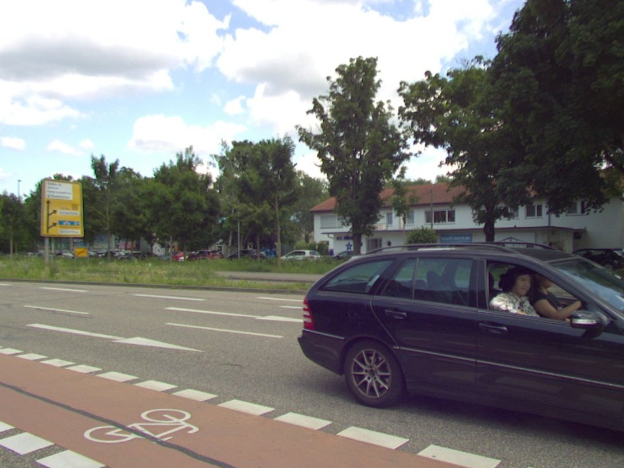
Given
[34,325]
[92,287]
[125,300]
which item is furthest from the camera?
[92,287]

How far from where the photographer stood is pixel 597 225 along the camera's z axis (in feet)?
163

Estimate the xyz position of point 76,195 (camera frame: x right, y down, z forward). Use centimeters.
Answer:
(-1858, -295, 4570)

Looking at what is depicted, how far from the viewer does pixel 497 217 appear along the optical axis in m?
31.5

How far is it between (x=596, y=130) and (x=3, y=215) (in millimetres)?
58943

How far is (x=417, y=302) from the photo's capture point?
4.84 m

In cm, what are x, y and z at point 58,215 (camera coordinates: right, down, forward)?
(-1950, -136, 4453)

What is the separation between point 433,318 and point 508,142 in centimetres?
2739

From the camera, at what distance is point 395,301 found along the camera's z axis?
5010 millimetres

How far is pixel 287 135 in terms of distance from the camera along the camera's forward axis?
34.8 metres

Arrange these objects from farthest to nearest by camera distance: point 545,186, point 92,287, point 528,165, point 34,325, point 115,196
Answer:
point 115,196 → point 528,165 → point 545,186 → point 92,287 → point 34,325

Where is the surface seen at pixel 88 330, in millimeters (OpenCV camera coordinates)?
(-4065, 1708, 10487)

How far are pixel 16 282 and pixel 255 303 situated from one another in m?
15.2

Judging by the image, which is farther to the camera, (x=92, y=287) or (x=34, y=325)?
(x=92, y=287)

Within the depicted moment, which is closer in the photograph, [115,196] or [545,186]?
[545,186]

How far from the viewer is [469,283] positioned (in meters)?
5.05

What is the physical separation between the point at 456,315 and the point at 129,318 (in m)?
9.18

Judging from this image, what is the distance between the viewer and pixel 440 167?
39.3 meters

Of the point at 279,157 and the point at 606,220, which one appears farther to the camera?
the point at 606,220

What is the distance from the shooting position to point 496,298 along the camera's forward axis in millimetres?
5417

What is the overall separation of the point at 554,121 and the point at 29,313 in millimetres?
18001

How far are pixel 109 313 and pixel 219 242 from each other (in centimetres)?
6335

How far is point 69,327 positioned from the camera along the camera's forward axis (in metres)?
11.1
